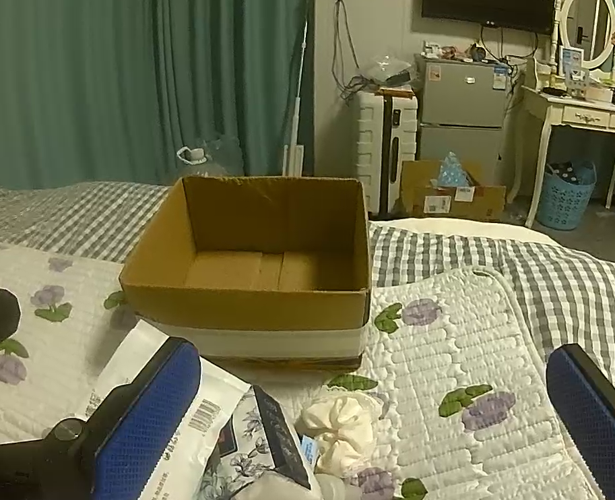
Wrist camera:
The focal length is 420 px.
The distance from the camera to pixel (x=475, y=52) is 1657 mm.
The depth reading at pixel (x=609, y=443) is 63 mm.
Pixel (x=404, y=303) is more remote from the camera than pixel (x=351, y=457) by 152 mm.
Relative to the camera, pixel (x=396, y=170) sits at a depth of 1818 mm.
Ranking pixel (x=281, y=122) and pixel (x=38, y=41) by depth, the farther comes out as pixel (x=281, y=122).
